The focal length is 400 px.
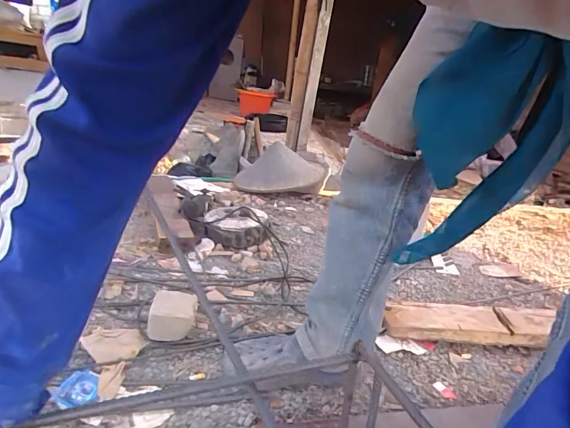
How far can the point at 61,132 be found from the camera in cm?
26.8

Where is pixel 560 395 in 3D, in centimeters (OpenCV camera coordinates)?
(12.0, 7.9, 17.5)

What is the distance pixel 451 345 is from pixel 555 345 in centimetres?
50.5

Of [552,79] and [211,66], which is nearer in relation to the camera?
[211,66]

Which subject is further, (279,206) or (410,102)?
(279,206)

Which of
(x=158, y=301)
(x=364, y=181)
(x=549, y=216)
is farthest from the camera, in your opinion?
(x=549, y=216)

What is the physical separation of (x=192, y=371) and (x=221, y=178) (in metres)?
1.40

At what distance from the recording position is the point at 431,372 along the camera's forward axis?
818 millimetres

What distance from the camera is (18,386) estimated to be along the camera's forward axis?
0.27 metres

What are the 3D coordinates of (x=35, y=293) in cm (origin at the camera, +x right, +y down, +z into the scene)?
(-16.7, 5.3, 27.0)

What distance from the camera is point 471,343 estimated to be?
906 mm

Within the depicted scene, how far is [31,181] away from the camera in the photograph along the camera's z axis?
272mm

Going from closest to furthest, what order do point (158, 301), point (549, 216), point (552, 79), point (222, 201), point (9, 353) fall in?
point (9, 353) < point (552, 79) < point (158, 301) < point (222, 201) < point (549, 216)

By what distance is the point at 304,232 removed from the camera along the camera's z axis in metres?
1.41

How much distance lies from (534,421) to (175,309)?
0.70 m

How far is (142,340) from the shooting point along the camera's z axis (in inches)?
30.96

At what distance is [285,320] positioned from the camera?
925mm

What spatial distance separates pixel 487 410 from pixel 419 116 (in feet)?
2.02

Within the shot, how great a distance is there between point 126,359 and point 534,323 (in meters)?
0.89

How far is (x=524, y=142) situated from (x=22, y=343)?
529 millimetres

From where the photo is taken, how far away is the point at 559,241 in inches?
64.36

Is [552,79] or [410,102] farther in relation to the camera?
[410,102]

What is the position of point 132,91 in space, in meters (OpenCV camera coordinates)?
(-0.103, -0.082, 0.271)
